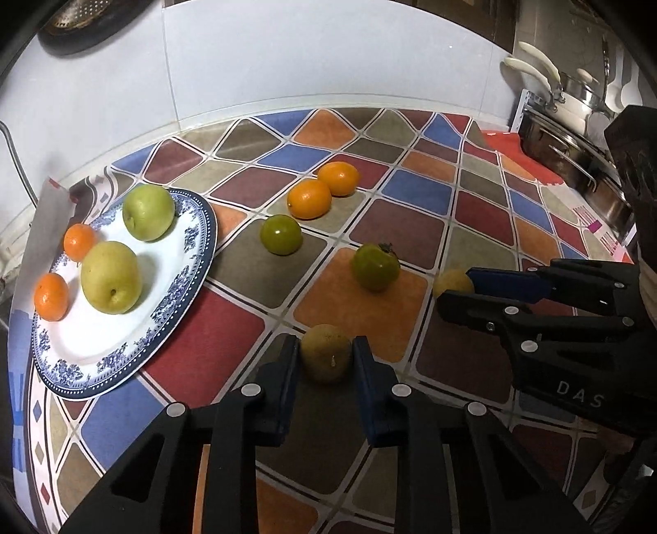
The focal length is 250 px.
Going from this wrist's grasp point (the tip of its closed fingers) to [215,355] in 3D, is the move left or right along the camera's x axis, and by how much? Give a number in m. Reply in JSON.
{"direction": "left", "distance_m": 0.061}

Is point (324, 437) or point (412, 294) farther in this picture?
point (412, 294)

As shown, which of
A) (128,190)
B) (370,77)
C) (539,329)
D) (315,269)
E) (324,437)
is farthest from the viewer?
(370,77)

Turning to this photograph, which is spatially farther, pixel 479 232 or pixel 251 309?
pixel 479 232

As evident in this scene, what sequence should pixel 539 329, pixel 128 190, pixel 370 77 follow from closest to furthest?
1. pixel 539 329
2. pixel 128 190
3. pixel 370 77

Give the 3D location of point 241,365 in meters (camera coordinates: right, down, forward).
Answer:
(-0.045, 0.046, 0.124)

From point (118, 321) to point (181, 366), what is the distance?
6.8 cm

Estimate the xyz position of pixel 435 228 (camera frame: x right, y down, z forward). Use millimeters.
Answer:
(95, -43, 200)

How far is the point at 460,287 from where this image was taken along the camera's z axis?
0.448ft

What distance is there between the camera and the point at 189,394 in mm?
111

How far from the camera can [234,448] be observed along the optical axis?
0.053m

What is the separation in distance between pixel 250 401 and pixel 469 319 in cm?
10.5

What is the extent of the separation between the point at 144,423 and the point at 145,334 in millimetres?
53

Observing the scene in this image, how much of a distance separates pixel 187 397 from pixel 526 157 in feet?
2.301

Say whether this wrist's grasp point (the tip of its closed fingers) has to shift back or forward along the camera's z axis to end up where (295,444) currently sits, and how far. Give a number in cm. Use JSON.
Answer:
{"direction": "back", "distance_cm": 3.0}

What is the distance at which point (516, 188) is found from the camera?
274 millimetres

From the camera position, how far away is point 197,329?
136 millimetres

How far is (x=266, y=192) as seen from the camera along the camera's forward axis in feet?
0.746

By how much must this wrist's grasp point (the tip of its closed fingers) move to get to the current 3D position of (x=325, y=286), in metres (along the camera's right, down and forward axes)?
(0.000, -0.030, 0.028)

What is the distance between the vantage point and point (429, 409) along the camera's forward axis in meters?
0.068

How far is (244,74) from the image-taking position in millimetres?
244

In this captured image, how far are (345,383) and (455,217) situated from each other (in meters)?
0.183

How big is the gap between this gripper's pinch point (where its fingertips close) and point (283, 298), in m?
0.041

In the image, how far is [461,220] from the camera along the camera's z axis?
0.210 metres

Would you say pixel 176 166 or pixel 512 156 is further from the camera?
pixel 512 156

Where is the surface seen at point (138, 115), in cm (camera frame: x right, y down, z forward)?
(-25.7, -22.4, 21.8)

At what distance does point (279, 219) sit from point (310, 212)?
0.035m
